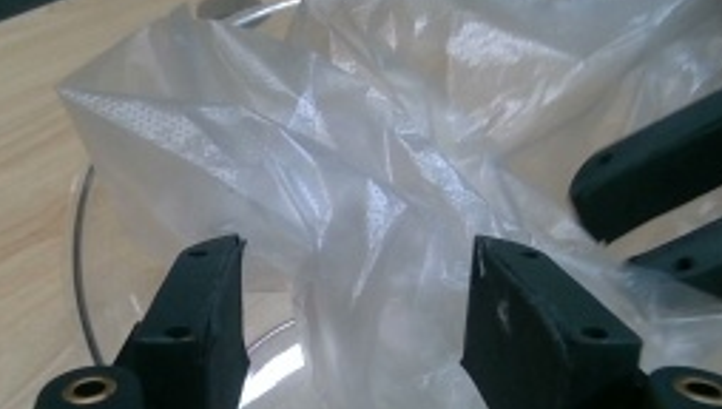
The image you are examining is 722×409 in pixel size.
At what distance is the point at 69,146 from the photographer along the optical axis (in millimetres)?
338

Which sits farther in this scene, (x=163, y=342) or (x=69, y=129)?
(x=69, y=129)

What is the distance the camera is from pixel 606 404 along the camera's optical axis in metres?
0.07

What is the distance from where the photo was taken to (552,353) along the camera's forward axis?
3.00 inches

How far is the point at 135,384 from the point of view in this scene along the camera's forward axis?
65 mm

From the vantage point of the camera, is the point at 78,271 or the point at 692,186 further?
the point at 78,271

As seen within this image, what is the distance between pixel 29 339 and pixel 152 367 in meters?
0.23

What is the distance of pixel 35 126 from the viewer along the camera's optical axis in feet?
1.13

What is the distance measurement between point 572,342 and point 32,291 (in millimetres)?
270

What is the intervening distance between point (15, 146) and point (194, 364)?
319 mm

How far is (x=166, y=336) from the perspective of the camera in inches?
2.83

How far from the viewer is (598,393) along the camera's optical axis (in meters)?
0.07

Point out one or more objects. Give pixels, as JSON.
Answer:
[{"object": "glass dish", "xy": [120, 325]}]

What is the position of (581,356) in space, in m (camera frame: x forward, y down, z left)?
(0.073, 0.018, -0.025)

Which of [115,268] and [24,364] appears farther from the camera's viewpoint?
[115,268]

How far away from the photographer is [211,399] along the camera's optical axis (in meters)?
0.07

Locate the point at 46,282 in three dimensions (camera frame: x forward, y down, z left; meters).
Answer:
(0.278, 0.037, 0.150)

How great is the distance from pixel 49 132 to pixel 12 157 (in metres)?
0.03
